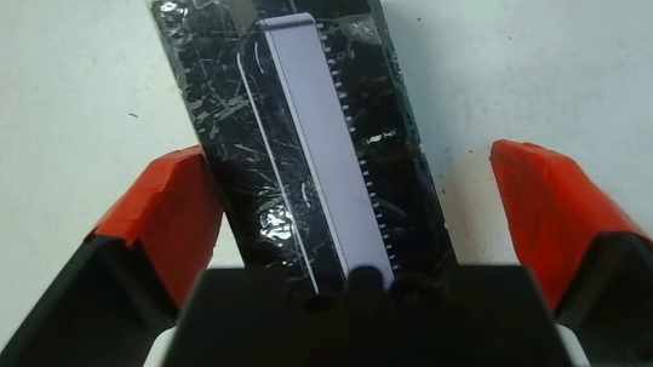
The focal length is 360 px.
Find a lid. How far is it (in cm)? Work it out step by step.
Location: (308, 113)
Opposite edges: (210, 164), (407, 99)
Size in pixels = √((407 − 210)² + (164 − 99)²) = 207 px
Actual size ≈ 5.7 cm
Depth = focal length × actual size ÷ size in pixels = 360 × 5.7 ÷ 207 = 9.9 cm
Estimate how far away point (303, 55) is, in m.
0.093
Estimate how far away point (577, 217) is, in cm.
7.9
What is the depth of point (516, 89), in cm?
12.0
